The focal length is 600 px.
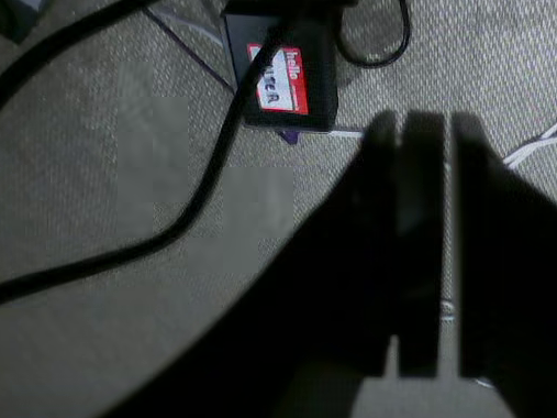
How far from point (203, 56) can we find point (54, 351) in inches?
29.14

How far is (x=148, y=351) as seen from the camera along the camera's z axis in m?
1.19

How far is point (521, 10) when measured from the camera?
58.1 cm

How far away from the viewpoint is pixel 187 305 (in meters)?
1.06

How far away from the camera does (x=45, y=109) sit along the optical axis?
822 millimetres

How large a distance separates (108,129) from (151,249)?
21.2cm

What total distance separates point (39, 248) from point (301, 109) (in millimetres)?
563

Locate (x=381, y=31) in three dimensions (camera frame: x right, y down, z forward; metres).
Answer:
(0.110, -0.188, 0.633)

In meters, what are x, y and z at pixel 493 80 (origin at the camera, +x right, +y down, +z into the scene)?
(0.240, -0.145, 0.644)

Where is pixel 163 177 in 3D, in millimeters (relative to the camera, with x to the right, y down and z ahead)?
(-143, -41, 863)

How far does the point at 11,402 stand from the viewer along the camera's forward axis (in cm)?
140.7

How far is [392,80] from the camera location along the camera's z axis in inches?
26.45

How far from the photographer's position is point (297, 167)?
0.80 metres

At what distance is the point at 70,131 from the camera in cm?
84.0

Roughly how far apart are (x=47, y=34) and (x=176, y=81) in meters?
0.14

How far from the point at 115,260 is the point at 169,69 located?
36.6cm

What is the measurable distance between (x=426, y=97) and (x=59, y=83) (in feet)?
1.41

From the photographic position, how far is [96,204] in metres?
0.92
